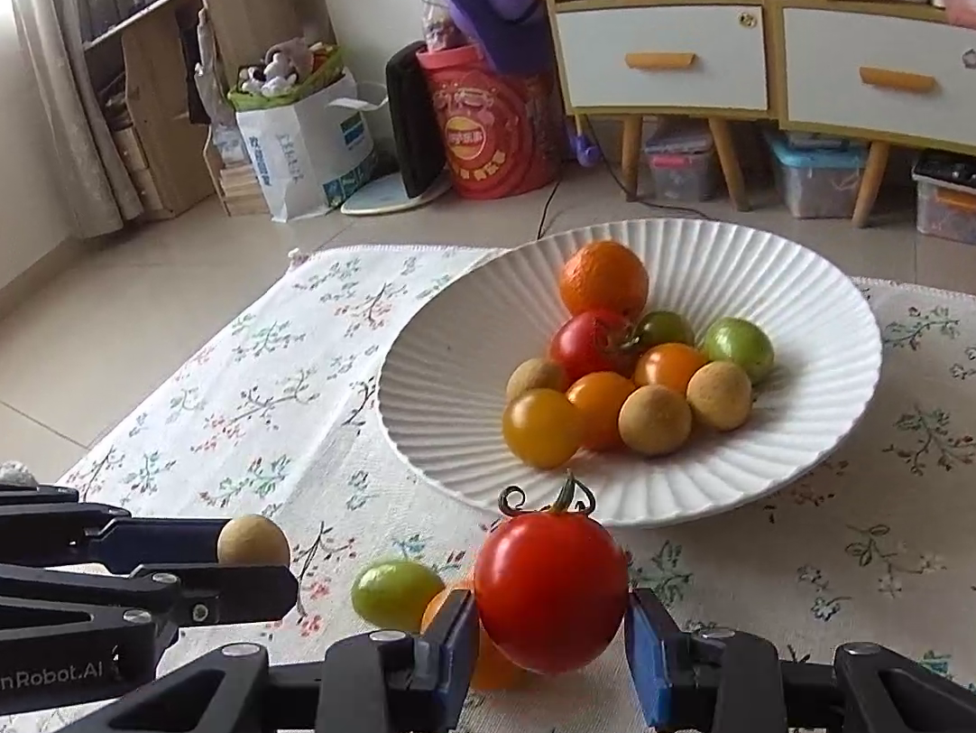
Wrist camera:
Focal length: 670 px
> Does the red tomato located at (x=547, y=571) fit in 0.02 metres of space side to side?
no
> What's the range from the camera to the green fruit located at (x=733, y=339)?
About 0.253 metres from the camera.
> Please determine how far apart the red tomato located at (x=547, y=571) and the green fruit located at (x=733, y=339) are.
0.158 metres
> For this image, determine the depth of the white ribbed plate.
The white ribbed plate sits about 0.294 metres away.
